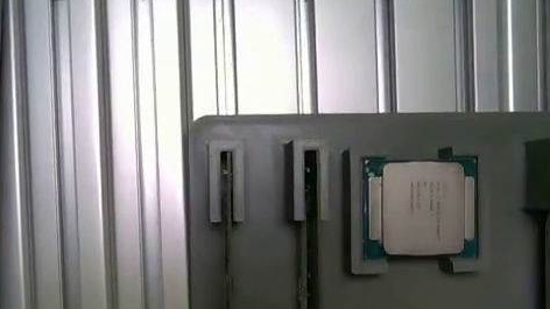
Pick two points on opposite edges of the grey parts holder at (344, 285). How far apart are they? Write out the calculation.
Physical size ≈ 16.9 cm
Edge pixels: (191, 285), (540, 285)
Size in pixels = 540 - 191 = 349 px
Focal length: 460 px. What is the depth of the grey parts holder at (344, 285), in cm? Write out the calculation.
Distance = focal length × physical size / size in pixels = 460 × 16.9 / 349 = 22.3 cm
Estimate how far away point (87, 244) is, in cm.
23.0
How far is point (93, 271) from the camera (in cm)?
23.0
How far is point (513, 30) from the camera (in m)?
0.23
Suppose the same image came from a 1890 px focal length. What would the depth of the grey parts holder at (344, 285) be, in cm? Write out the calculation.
Distance = focal length × physical size / size in pixels = 1890 × 16.9 / 349 = 91.5 cm
